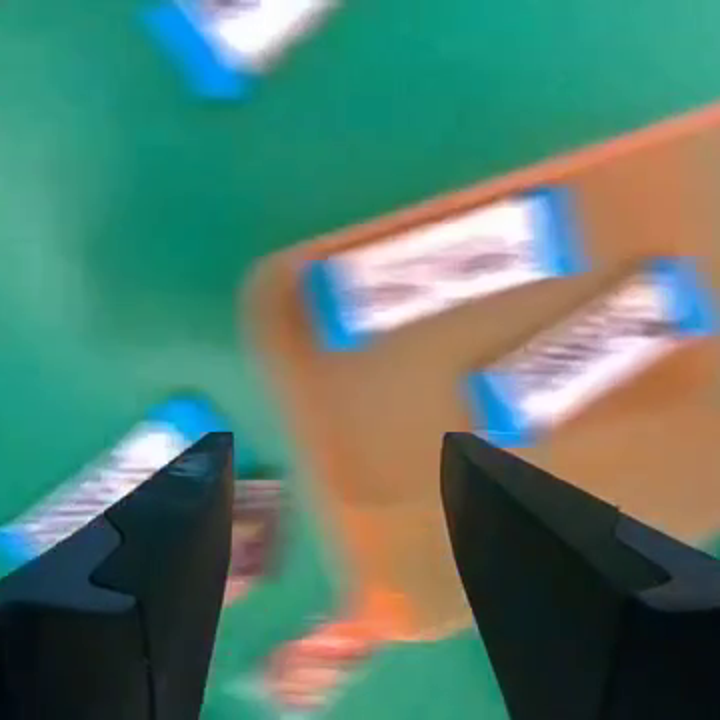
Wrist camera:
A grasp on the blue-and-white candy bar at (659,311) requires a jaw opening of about 3 centimeters.
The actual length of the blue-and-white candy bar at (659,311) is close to 10 centimeters.
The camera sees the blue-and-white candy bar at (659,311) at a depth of 25 centimeters.
